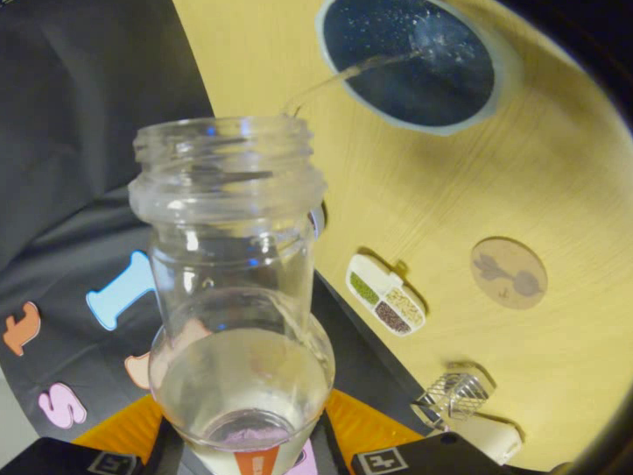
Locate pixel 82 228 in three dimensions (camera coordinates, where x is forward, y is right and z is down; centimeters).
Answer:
(84.6, -89.0, -7.6)

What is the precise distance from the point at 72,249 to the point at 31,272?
288 mm

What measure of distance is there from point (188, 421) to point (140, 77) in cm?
103.9

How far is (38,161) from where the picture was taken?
62.0 cm

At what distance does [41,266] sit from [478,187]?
1.386 metres

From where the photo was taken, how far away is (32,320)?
0.693 metres

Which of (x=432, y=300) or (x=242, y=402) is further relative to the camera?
(x=432, y=300)

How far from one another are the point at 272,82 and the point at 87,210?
40.30 inches

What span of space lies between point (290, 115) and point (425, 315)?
349mm

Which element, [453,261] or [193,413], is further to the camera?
[453,261]

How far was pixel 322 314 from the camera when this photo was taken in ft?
2.317

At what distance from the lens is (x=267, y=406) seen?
0.073 metres

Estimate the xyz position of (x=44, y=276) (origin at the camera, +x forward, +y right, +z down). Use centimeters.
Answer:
(77.7, -110.6, 14.3)

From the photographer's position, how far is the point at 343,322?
0.705 meters

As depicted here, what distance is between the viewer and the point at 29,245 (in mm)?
784

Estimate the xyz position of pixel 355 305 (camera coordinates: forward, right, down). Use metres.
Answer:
(0.552, 0.080, 0.150)

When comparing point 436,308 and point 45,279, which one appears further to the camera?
point 45,279

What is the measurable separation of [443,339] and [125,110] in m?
1.097

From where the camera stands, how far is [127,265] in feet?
2.596

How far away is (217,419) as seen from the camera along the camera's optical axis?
0.223 feet

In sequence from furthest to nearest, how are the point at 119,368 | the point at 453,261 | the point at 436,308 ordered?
the point at 119,368 → the point at 436,308 → the point at 453,261

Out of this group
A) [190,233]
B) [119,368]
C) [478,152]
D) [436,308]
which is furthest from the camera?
[119,368]

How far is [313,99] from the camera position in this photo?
0.283 metres
